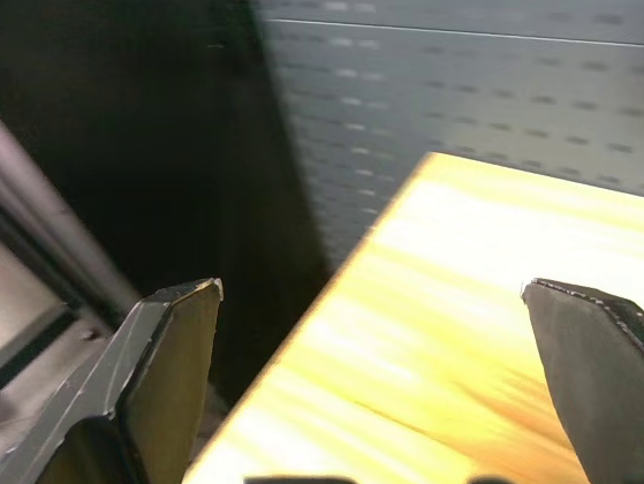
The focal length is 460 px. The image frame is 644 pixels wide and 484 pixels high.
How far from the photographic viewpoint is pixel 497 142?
1.110 ft

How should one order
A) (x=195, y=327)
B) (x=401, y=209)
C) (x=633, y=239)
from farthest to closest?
(x=401, y=209), (x=633, y=239), (x=195, y=327)

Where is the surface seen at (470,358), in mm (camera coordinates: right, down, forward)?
(79, 63, 237)

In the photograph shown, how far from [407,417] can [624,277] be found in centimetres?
14.9

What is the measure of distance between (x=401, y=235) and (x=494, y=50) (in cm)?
14.1

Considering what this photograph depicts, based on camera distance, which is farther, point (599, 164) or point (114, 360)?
point (599, 164)

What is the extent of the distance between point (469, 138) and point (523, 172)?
0.163 ft

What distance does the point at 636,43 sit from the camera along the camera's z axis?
9.58 inches

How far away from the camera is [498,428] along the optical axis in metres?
0.208

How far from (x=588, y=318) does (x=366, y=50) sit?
0.352m

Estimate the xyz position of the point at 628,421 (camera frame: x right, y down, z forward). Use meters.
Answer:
(0.048, 0.028, 0.068)

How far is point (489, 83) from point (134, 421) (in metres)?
0.326

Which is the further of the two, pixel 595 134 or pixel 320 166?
pixel 320 166

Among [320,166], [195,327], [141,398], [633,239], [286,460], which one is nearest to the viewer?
[141,398]

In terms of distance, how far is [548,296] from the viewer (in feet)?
0.308

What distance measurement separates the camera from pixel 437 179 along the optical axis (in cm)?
35.3

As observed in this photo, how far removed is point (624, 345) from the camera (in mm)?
69

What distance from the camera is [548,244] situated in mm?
280

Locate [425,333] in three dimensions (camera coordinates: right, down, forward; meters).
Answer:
(0.059, 0.052, 0.254)

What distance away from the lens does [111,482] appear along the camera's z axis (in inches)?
2.50

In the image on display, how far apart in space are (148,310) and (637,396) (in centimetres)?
7.9

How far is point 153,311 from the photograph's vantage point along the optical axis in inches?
3.04

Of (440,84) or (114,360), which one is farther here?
(440,84)
